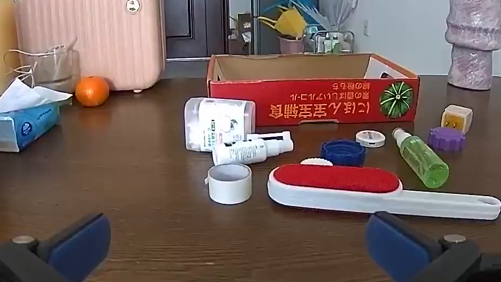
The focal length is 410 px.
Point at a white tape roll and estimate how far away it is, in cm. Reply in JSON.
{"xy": [229, 182], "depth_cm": 38.9}
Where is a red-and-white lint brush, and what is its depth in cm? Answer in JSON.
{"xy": [377, 190], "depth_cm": 35.6}
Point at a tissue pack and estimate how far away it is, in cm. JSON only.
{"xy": [12, 122], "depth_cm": 49.9}
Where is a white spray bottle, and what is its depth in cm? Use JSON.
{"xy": [249, 149], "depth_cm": 46.8}
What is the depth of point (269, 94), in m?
0.582
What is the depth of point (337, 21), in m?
2.729
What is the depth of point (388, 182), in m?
0.368
